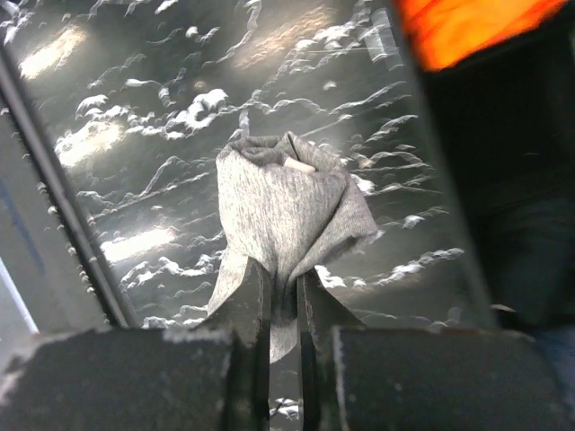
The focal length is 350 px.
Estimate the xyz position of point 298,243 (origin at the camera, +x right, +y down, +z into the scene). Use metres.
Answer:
(0.003, 0.008, 0.117)

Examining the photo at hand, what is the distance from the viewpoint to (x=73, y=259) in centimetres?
40.1

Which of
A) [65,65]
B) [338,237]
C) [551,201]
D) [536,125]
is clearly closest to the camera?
[338,237]

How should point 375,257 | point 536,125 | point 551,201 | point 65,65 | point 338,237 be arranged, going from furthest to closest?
point 65,65
point 375,257
point 536,125
point 551,201
point 338,237

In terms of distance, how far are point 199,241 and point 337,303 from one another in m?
0.270

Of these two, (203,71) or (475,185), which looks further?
(203,71)

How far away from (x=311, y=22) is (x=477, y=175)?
16.4 cm

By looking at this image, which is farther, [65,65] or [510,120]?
[65,65]

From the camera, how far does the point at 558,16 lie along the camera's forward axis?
0.176m

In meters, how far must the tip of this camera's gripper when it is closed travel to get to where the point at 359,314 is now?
0.188

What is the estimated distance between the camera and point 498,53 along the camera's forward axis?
8.11 inches

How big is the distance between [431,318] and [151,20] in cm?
34.9

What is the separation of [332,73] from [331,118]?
0.034 metres

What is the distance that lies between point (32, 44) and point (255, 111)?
0.243 meters

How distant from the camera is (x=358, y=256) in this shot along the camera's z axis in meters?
0.300

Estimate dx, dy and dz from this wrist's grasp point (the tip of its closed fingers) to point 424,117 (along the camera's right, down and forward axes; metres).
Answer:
(0.074, -0.074, 0.040)

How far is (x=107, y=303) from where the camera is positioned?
0.412 meters

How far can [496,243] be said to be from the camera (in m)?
0.219

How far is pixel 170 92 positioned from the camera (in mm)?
311

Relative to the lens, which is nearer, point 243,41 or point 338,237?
point 338,237

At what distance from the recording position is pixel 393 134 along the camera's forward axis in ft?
0.873

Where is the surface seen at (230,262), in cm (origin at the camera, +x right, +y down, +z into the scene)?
(-2.3, 1.6, 13.2)

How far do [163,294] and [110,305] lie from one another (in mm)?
88

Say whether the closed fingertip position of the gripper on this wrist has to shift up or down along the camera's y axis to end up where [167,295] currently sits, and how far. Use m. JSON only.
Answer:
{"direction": "down", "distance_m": 0.062}

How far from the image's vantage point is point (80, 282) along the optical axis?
0.406 metres

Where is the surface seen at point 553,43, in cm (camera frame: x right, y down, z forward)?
(14.1, -9.5, 18.7)

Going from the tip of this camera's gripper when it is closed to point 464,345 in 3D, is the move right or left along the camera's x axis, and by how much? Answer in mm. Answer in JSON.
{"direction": "right", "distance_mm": 18}
